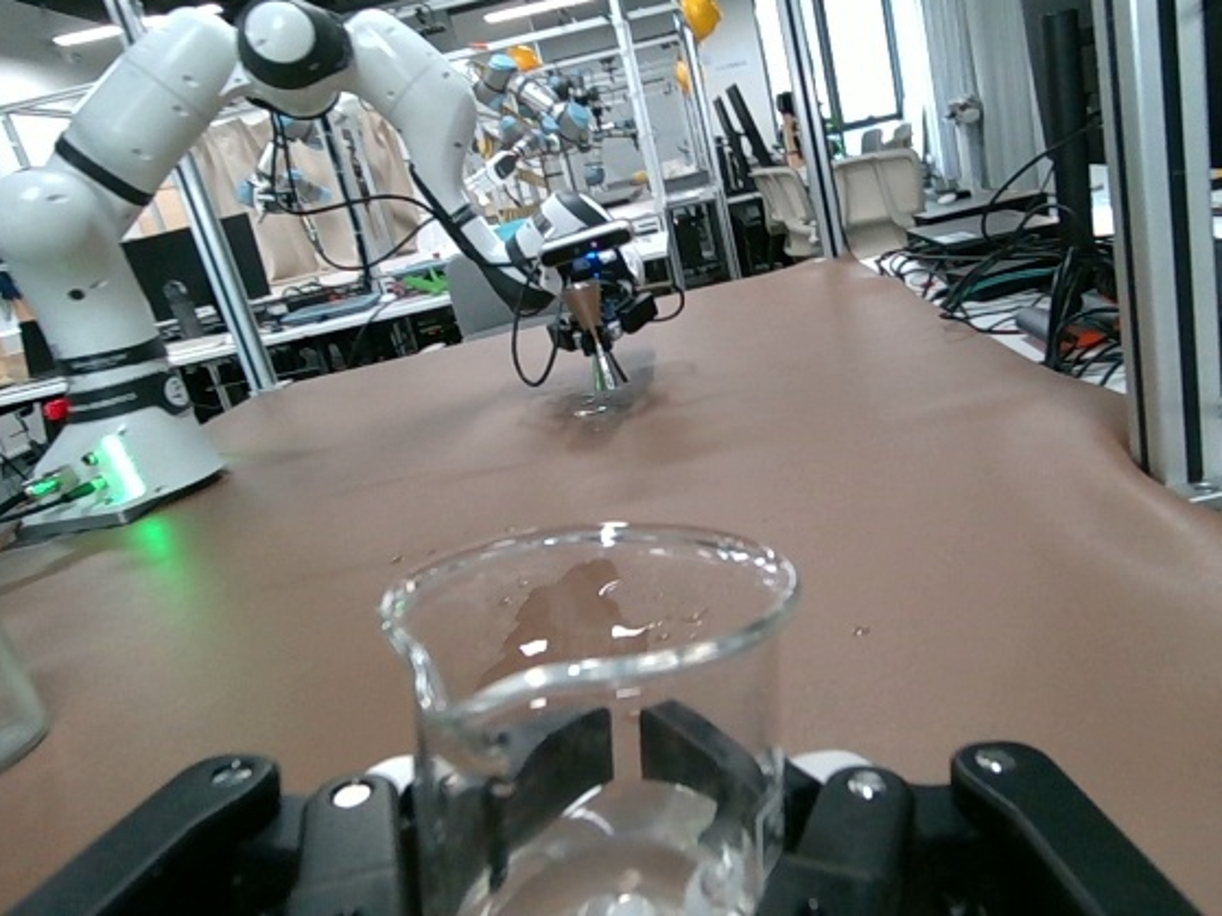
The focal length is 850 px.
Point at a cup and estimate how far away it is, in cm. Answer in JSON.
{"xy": [569, 823], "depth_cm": 9.8}
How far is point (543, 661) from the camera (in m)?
0.14
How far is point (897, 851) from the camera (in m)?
0.10
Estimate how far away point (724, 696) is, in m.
0.10
